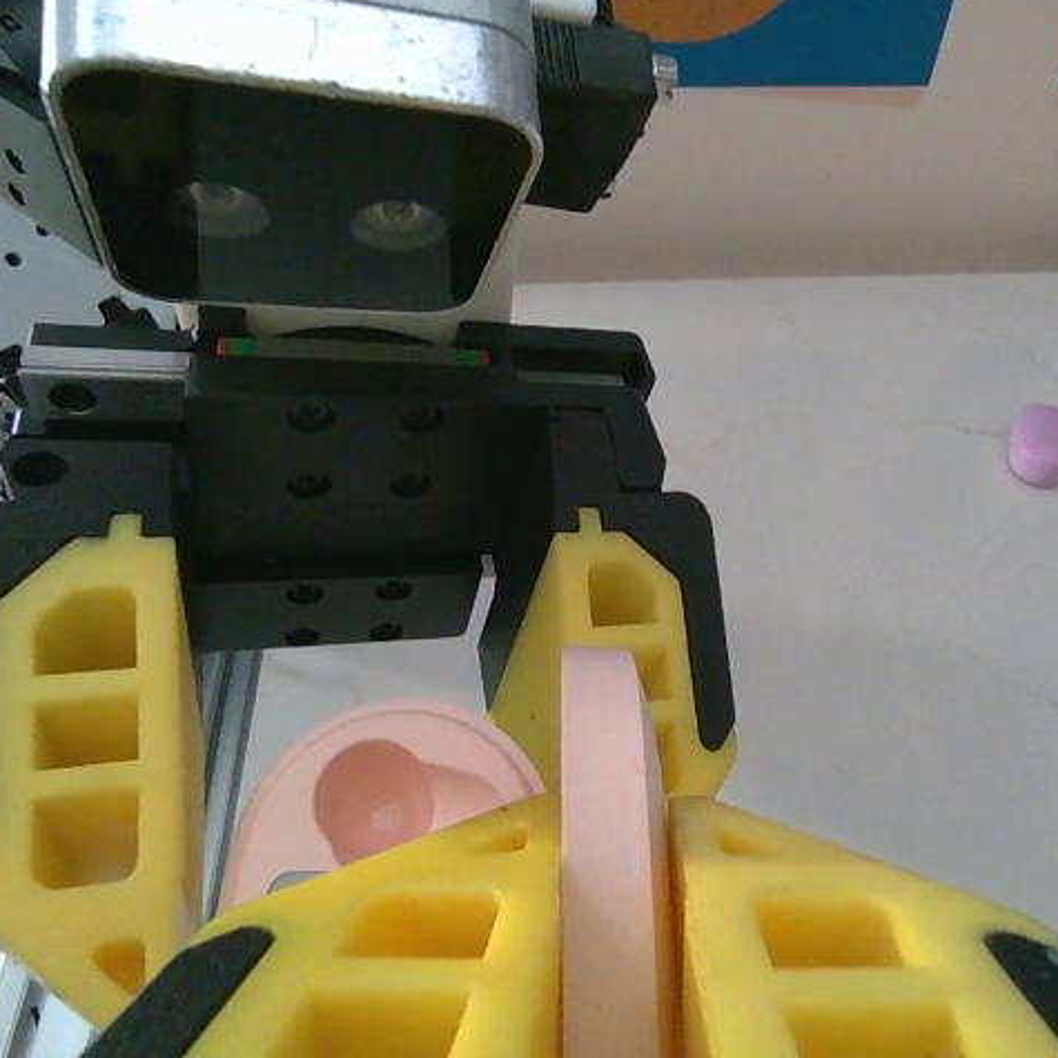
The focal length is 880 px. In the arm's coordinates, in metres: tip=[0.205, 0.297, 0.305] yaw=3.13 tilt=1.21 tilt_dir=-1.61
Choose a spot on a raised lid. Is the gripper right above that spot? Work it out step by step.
Raised lid: at (613, 834)
Going straight down, the gripper lands at: (625, 836)
Gap right in the image ≈ -0.003 m
Gap up in the image ≈ -0.009 m
Image right, in the arm's axes = (cos(yaw), sin(yaw)) = (cos(3.13), sin(3.13)) = (-1.000, 0.012)
Image up, in the arm's axes = (-sin(yaw), cos(yaw)) = (-0.012, -1.000)
Move = gap right × image right + gap up × image up = -0.003 × (-1.000, 0.012) + (-0.009) × (-0.012, -1.000) = (0.003, 0.009) m
New position = tip + move = (0.205, 0.297) + (0.003, 0.009) = (0.208, 0.306) m
Length of the move = √(0.003² + 0.009²) = 0.009 m
Lined up (within 0.02 m)? 0.009 < 0.02, so yes
